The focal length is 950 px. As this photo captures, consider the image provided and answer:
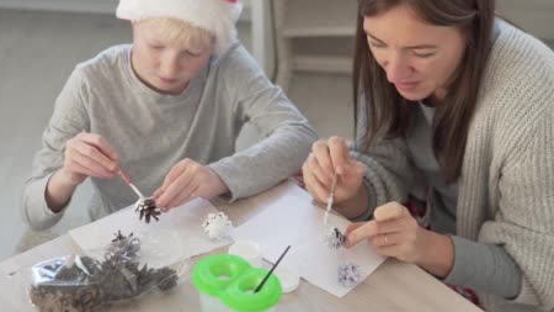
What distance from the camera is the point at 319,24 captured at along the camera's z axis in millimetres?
2699

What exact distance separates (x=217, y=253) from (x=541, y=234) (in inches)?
17.5

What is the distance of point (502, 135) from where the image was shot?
131 centimetres

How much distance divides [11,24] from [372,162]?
1.98m

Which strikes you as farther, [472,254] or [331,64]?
[331,64]

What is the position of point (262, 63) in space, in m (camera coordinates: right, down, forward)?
(-0.04, -0.25, 2.60)

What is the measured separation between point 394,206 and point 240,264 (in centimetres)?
22

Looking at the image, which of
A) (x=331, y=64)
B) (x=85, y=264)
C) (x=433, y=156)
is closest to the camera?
(x=85, y=264)

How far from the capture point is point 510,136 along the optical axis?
1303mm

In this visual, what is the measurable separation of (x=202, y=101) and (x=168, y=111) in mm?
62

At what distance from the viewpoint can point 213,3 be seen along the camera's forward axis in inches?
60.6

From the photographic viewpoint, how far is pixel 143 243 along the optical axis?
128 cm

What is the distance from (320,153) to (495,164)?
25 cm

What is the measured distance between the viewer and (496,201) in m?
1.40

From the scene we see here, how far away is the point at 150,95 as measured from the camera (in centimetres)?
160

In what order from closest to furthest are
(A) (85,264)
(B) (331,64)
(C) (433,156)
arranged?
(A) (85,264)
(C) (433,156)
(B) (331,64)

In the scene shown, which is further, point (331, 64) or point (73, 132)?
point (331, 64)

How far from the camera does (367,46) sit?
4.68 ft

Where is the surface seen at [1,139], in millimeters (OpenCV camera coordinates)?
(-731, -43, 2528)

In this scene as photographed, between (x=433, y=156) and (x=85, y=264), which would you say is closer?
(x=85, y=264)

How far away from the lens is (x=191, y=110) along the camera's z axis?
5.44 ft

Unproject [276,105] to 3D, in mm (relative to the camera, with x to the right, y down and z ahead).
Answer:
(-1, -87, 1636)

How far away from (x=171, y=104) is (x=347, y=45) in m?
1.41
